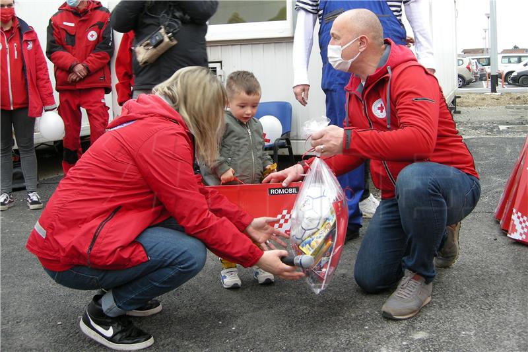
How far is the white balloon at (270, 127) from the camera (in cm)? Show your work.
Edge pixels: (265, 115), (273, 143)
Real span: about 25.9 cm
Apparent span = sqrt((273 - 265)^2 + (143 - 115)^2) = 29 px
Focal length: about 530 px
Depth = focal length * real span / apparent span = 530 * 25.9 / 29 = 473.3 cm
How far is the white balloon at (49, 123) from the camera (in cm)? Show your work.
Edge pixels: (51, 110), (51, 141)
Real span: about 30.9 cm
Apparent span = 141 - 110 = 31 px
Depth = focal length * real span / apparent span = 530 * 30.9 / 31 = 528.3 cm
